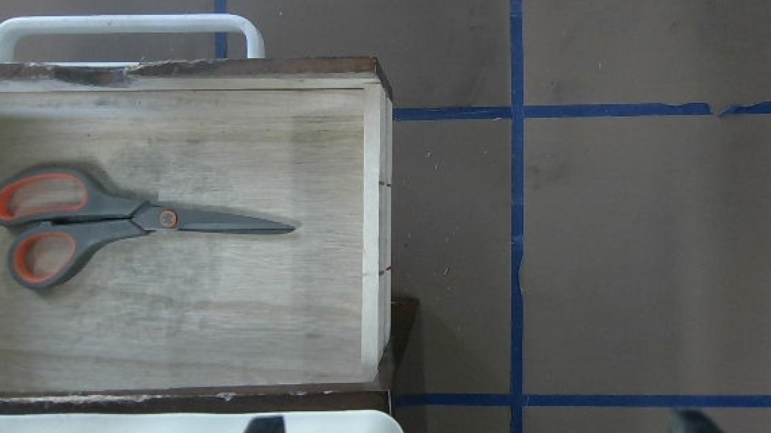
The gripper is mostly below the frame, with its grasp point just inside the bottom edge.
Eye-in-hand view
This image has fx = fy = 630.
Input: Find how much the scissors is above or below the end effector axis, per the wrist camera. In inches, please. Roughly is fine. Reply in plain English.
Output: Should be 1 inch up.
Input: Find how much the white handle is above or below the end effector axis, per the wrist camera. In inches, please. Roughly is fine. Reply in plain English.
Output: Should be 5 inches up.
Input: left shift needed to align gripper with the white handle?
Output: yes
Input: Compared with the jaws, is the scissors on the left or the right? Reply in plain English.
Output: Left, I think.
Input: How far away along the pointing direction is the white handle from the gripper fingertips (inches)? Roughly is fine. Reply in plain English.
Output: That'd be 9 inches.
